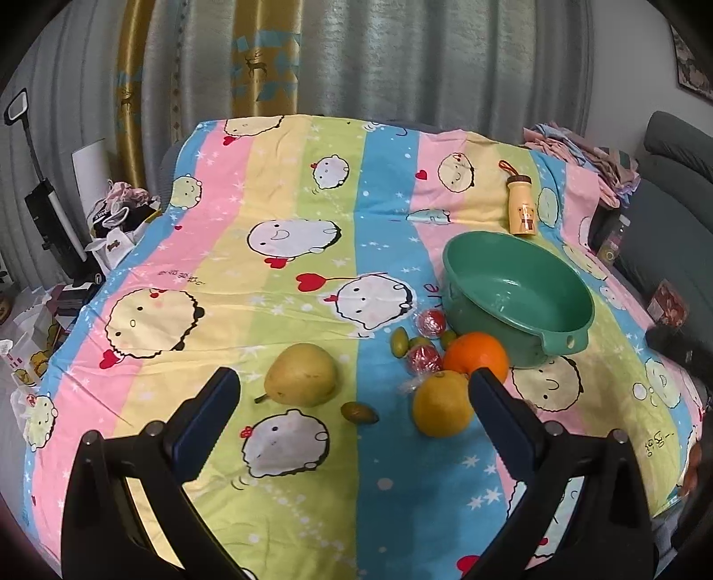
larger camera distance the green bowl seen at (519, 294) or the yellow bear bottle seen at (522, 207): yellow bear bottle
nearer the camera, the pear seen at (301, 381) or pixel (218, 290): pear seen at (301, 381)
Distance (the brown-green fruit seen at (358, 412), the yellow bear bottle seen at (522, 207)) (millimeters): 553
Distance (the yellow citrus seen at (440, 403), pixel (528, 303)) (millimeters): 262
